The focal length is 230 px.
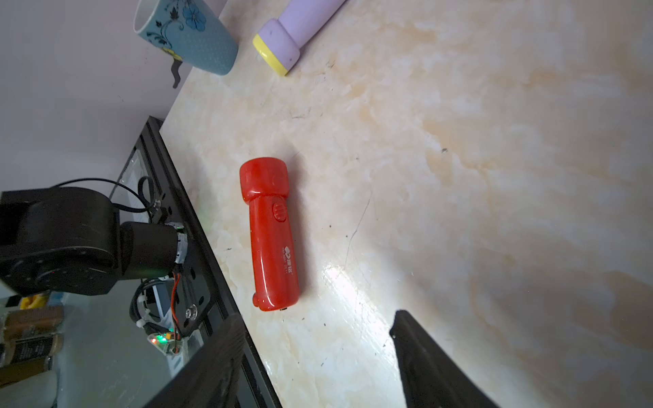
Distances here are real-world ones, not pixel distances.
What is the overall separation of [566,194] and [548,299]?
0.181 ft

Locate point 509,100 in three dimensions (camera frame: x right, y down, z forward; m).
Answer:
(0.127, -0.059, 0.151)

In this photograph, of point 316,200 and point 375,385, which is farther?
point 316,200

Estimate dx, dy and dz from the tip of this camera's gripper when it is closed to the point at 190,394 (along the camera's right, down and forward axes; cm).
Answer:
(-3.4, -0.3, -3.6)

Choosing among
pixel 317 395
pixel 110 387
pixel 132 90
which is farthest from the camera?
pixel 132 90

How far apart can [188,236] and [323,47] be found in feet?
0.912

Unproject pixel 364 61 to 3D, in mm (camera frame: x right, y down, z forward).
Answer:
(45, -122, 221)

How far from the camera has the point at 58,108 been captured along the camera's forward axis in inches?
17.17

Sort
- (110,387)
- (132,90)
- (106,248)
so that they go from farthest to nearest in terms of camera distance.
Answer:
(132,90)
(110,387)
(106,248)

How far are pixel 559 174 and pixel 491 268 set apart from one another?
0.063 metres

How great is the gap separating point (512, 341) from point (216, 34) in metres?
0.417

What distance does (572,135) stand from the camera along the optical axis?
131mm

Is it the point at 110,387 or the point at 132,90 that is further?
the point at 132,90

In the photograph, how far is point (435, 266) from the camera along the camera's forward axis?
6.14 inches

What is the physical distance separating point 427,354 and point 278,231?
150mm

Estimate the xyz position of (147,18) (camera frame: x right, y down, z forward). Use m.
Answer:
(-0.223, -0.216, 0.296)

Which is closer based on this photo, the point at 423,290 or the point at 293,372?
the point at 423,290

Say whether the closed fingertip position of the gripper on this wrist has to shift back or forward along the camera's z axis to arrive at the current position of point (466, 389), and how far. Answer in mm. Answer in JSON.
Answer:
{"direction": "back", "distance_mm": 37}

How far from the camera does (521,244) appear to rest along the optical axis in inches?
5.29

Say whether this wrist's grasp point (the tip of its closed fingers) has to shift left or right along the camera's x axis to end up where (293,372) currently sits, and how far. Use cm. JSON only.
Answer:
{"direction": "left", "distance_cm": 2.2}

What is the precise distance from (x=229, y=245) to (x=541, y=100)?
30.2 cm

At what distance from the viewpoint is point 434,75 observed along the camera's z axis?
0.181 m

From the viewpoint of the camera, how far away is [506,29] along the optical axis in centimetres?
16.0

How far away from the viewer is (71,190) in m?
0.217

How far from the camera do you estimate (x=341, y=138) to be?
8.57 inches

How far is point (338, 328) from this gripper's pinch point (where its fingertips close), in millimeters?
103

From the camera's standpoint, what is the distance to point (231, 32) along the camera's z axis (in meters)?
0.379
